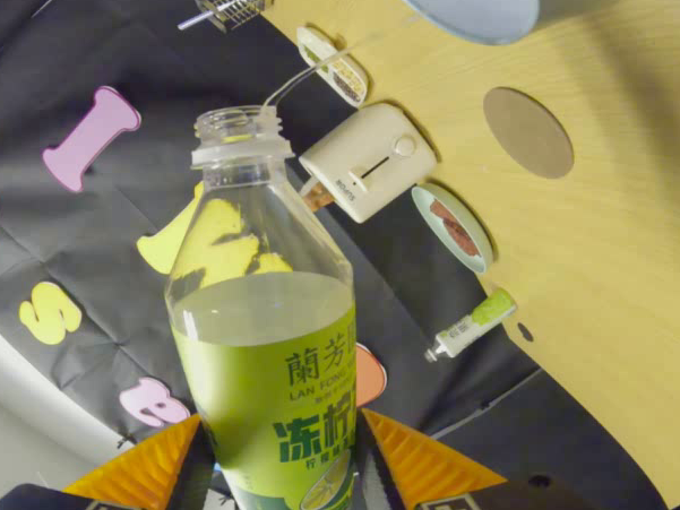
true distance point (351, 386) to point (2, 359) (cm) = 136.3
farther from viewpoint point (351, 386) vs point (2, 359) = point (2, 359)
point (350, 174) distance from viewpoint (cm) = 49.3
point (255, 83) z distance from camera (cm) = 68.4
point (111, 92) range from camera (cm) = 63.4
